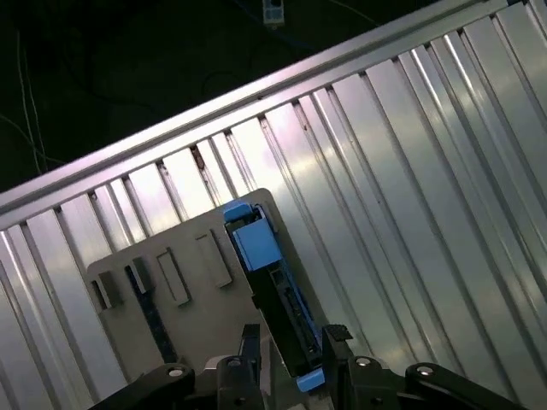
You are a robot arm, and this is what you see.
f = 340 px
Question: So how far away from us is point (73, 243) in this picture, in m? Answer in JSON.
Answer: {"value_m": 0.360}

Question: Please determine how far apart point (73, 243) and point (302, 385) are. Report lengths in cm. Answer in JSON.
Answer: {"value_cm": 29.3}

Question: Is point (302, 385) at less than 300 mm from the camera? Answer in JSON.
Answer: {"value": true}

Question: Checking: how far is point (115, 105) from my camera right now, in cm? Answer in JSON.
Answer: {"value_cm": 121.9}

